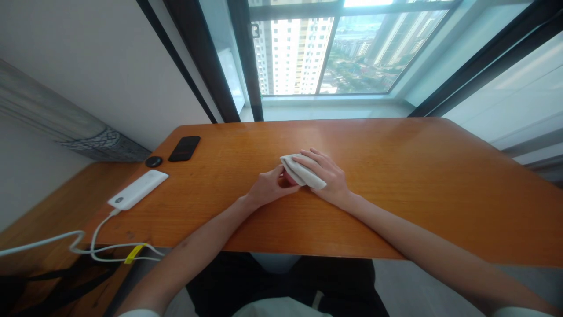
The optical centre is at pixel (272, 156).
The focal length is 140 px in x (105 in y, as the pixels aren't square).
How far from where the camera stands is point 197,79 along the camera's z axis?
51.1 cm

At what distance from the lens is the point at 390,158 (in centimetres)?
43.4

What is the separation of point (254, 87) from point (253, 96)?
49 mm

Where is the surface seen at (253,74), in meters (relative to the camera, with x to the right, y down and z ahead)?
(-0.081, -0.456, 0.571)

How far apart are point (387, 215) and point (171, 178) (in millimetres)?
590

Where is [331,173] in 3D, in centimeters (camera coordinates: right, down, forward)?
(12.1, 4.6, 27.8)

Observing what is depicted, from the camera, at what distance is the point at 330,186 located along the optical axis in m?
0.28

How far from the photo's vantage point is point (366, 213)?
0.27m

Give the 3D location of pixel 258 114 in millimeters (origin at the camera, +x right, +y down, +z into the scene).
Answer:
(-75, -302, 746)

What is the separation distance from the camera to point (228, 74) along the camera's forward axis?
5.326 ft

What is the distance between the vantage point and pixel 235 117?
2.464 ft

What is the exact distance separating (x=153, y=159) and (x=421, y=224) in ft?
2.68

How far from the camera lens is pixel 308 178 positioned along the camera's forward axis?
0.862 feet

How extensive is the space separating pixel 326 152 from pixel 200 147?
1.599ft

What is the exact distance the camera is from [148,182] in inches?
16.29

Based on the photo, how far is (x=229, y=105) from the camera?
2.253 ft

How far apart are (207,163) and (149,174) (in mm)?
173

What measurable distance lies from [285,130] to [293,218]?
42.9 centimetres
